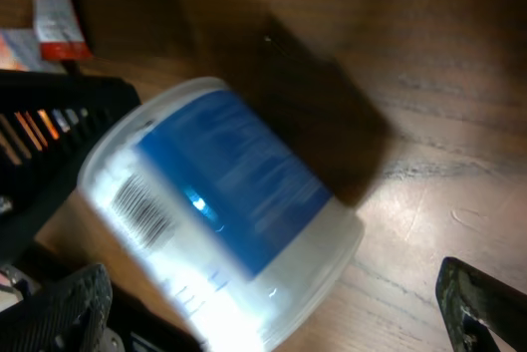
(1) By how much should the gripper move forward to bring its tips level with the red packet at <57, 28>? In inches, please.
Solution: 5.3 inches.
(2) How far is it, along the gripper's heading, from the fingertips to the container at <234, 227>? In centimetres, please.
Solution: 1.5 centimetres.
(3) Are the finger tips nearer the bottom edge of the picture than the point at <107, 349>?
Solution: No.
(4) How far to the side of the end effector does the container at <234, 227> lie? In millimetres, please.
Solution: Left by 11 millimetres.
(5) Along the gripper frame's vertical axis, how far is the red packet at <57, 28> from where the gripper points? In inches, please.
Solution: Up by 2.7 inches.
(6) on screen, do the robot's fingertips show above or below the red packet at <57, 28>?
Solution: Below.
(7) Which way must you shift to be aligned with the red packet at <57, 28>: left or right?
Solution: Left.
